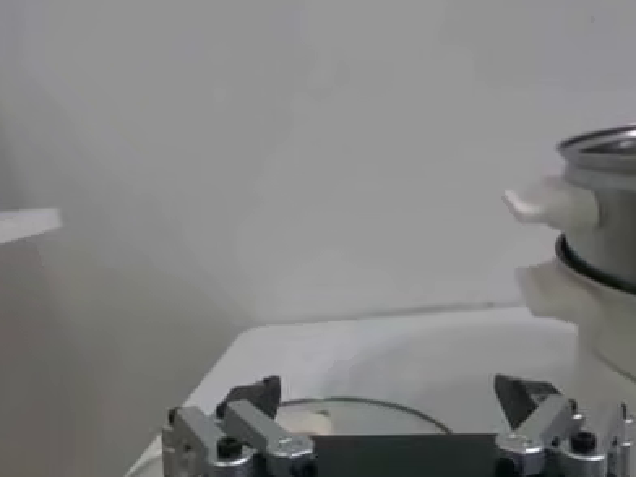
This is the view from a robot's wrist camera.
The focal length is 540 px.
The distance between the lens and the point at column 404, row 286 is 69.3 centimeters.
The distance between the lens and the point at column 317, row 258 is 70.7 centimeters.
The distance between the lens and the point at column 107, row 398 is 82.3 centimeters.
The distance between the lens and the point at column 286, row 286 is 72.5 centimeters.
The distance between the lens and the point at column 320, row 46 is 64.7 centimeters.
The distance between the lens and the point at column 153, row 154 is 72.0 centimeters.
